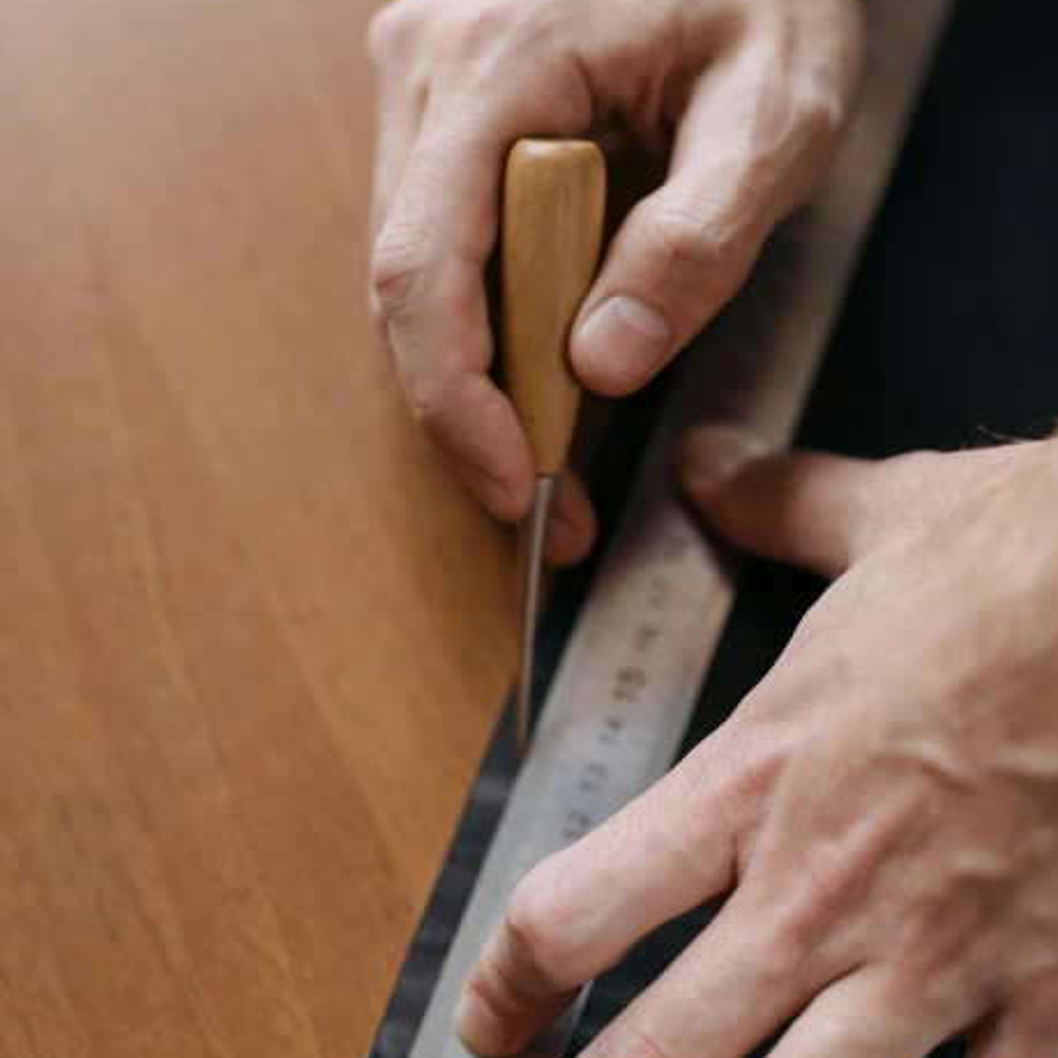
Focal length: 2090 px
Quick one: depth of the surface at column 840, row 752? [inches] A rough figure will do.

15 inches.

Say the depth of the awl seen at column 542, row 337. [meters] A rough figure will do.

0.42 meters.

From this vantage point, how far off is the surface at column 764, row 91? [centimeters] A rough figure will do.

44 centimeters.

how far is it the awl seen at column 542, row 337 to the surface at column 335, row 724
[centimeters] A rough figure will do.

9 centimeters.

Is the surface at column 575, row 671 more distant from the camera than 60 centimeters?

No.

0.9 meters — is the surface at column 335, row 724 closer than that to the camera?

Yes.

